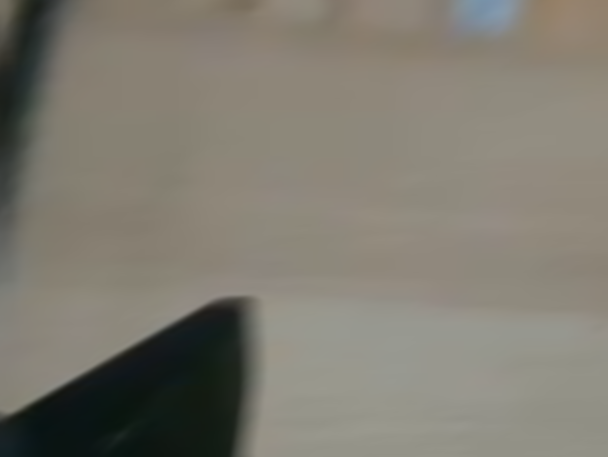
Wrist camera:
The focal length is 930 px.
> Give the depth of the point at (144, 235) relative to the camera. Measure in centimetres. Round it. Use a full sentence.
The photo places the point at (144, 235) at a depth of 28 cm.
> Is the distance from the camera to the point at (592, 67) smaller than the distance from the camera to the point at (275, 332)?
No.
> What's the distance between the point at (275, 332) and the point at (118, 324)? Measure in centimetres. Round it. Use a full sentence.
The 3D distance between the point at (275, 332) and the point at (118, 324) comes to 4 cm.
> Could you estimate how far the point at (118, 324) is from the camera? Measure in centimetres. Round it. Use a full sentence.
The point at (118, 324) appears at a camera distance of 27 cm.
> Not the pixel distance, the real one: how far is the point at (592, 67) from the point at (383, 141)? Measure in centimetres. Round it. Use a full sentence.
From the point at (592, 67) to the point at (383, 141) it is 8 cm.
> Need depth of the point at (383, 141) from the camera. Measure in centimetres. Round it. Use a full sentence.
The point at (383, 141) sits 30 cm from the camera.
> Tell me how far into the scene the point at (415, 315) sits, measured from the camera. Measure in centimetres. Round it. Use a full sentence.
The camera is separated from the point at (415, 315) by 27 cm.
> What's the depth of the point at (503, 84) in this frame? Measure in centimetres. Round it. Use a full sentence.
The photo places the point at (503, 84) at a depth of 31 cm.
